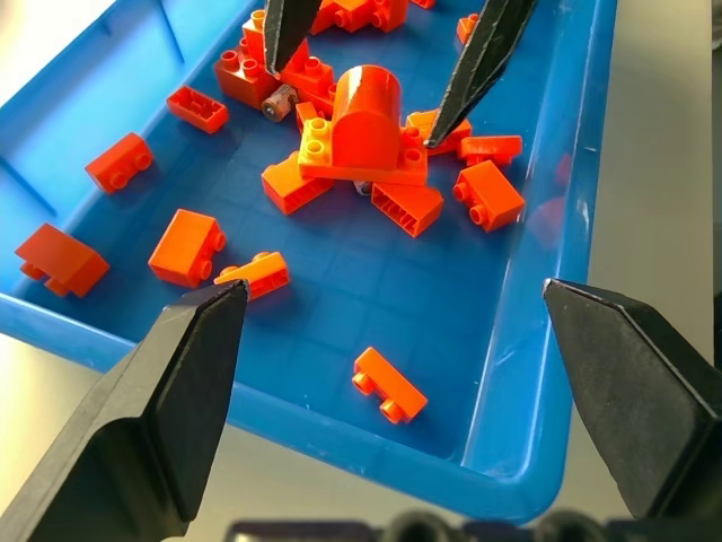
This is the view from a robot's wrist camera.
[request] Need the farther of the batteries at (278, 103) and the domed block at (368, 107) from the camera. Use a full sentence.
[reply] Of the pair the batteries at (278, 103) and the domed block at (368, 107), the one farther out is the batteries.
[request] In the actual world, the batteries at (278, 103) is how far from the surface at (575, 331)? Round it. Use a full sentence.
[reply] The direct distance between the batteries at (278, 103) and the surface at (575, 331) works out to 19 cm.
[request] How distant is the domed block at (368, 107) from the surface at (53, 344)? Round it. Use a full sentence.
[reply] The straight-line distance between the surface at (53, 344) and the domed block at (368, 107) is 13 cm.
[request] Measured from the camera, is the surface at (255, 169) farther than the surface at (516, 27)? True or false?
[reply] true
